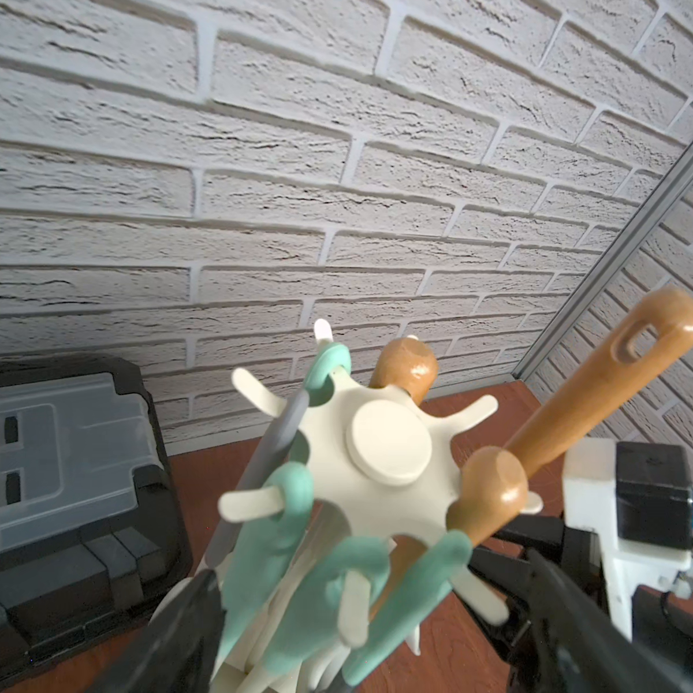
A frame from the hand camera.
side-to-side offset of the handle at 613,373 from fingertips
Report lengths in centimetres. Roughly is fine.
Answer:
Estimate: 8 cm right.
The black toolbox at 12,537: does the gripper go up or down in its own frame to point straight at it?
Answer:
It's down.
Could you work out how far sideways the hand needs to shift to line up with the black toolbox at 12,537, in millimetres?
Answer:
240 mm left.
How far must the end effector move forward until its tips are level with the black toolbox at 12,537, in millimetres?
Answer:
Approximately 114 mm.
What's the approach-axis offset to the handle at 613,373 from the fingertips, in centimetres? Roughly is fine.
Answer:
5 cm forward.
